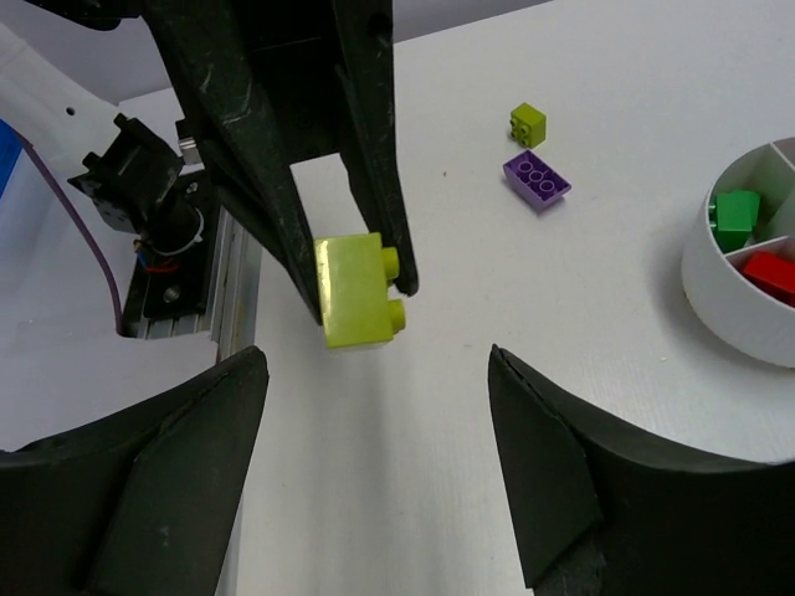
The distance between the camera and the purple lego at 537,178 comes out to 46.7 cm.
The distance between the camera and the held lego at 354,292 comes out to 13.8 cm.
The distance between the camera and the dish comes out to 32.6 cm.
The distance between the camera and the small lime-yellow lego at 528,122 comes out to 48.4 cm.
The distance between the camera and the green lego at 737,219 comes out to 31.9 cm.
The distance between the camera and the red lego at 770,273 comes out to 29.7 cm.
